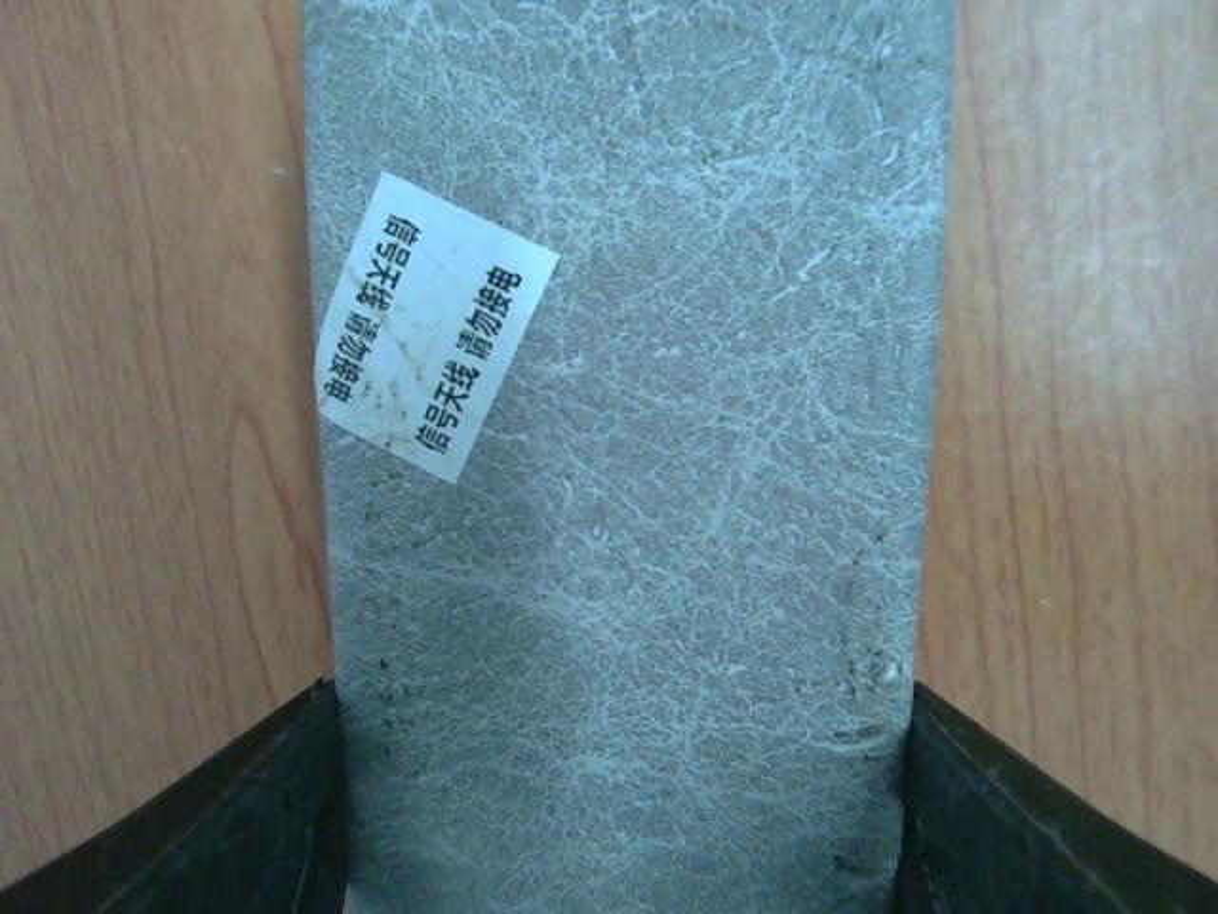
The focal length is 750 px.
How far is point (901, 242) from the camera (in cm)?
6.7
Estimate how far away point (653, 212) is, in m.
0.069
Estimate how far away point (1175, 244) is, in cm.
10.0
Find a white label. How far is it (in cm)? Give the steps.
Position in the image: (438, 294)
Edges: (368, 441), (471, 214)
Span in pixels = sqrt((471 - 368)**2 + (441 - 214)**2) = 249 px
Real span ~ 2.4 cm
Distance from the camera = focal length * real span / span in pixels = 750 * 2.4 / 249 = 7.2 cm
